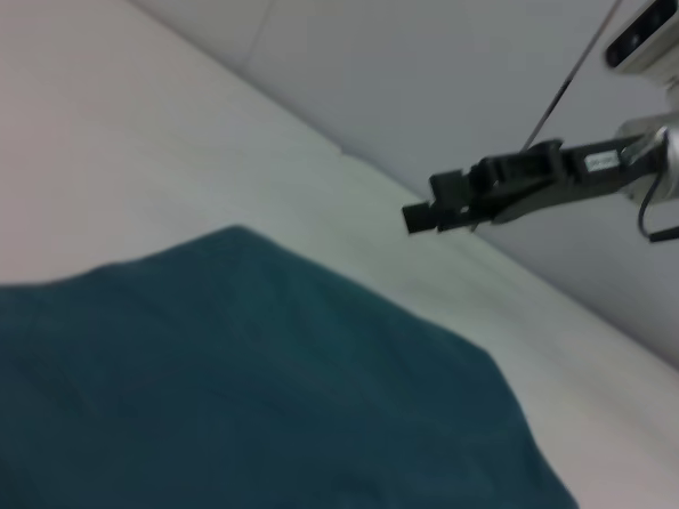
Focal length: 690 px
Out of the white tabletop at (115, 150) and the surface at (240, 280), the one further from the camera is the white tabletop at (115, 150).
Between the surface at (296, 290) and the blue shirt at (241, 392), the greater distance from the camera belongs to the surface at (296, 290).
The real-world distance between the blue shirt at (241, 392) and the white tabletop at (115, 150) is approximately 0.316 metres.
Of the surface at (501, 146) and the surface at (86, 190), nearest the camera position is the surface at (86, 190).
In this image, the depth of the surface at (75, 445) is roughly 0.214 metres.
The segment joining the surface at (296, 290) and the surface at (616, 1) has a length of 0.586 metres.
